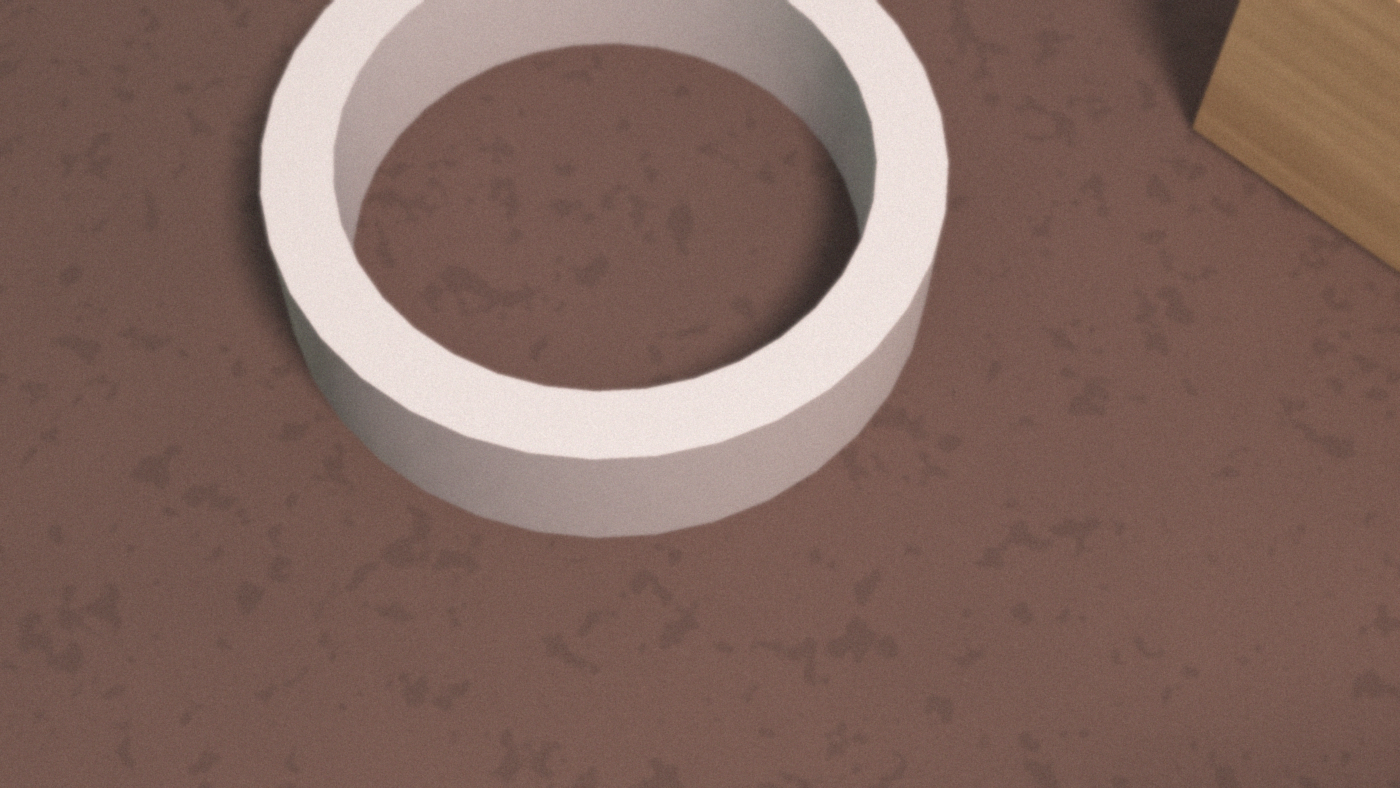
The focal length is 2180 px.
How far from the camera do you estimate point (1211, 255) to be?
1.075ft

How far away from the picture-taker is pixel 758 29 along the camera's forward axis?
12.96 inches

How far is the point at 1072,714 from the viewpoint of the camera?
0.29 m

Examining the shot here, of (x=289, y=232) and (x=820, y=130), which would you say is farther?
(x=820, y=130)

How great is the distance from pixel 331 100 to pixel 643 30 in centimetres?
5.6

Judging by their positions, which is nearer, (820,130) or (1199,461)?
(1199,461)

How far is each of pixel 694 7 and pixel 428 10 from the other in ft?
0.14

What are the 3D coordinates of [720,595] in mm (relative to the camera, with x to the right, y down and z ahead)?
(3, 28, 299)

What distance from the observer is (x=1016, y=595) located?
0.30 m

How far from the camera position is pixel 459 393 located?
0.29 metres

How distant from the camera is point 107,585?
298mm

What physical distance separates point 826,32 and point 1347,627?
4.38 inches

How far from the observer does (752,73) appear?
33.9 cm

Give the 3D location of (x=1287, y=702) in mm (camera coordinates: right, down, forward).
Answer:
(79, 42, 293)

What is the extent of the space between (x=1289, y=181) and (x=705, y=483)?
0.346 feet

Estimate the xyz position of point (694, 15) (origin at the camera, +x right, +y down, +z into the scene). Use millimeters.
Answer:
(-1, -58, 334)

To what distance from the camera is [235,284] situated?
0.32 meters

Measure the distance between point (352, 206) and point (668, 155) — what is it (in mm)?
49

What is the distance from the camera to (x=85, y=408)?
31.1cm

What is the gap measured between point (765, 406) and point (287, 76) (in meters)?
0.09

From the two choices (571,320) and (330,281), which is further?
(571,320)
